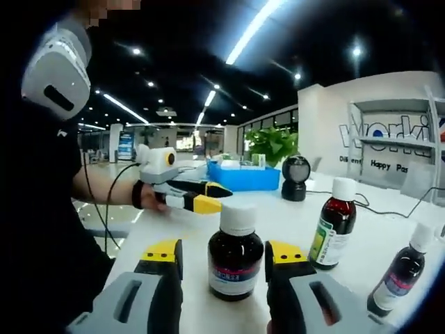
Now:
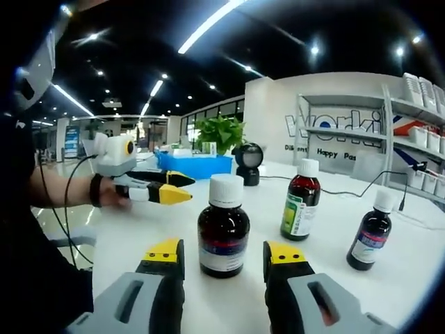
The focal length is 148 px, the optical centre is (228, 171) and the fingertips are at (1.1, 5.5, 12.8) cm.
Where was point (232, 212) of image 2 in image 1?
[243, 240]
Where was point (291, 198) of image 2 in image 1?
[322, 223]
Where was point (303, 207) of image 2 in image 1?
[332, 235]
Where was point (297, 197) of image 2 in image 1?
[327, 223]
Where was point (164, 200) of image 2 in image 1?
[197, 210]
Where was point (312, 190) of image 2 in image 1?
[346, 215]
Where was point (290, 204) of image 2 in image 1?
[321, 229]
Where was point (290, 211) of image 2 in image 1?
[319, 238]
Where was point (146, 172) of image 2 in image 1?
[185, 182]
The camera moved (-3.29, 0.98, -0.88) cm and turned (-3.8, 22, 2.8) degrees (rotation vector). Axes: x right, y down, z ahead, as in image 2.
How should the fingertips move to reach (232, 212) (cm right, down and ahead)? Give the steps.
In image 1: (243, 240)
Lens distortion: small
Corrected for the turn = (243, 240) rotated by (3.8, -22, -2.8) degrees = (189, 231)
Disparity in x = 189 - 232 = -43 px
Pixels from centre = 189 - 228 = -39 px
Depth = (focal length * move right - pixels from centre * move ahead) / disparity = (148 * (-3.29) - (-39) * (-0.88)) / (-43) = (-486.92 - 34.32) / (-43) = -521.24 / (-43) = 12.1 cm
Right of the camera: about 0.3 cm
Down from the camera: about 3.5 cm
From the fingertips = (right, down, depth) - fingertips = (0.3, 3.5, 12.1) - (1.1, 5.5, 12.8) = (-0.8, -2.0, -0.7) cm
Would closing now pinch that exact spot? no
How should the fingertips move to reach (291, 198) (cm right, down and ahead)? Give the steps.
In image 1: (322, 223)
Lens distortion: too large to triangulate
Estimated depth: about 18.1 cm
Right of the camera: about 8.4 cm
Down from the camera: about 3.6 cm
From the fingertips = (right, down, depth) - fingertips = (8.4, 3.6, 18.1) - (1.1, 5.5, 12.8) = (7.3, -1.9, 5.3) cm
Would closing now pinch that exact spot? no
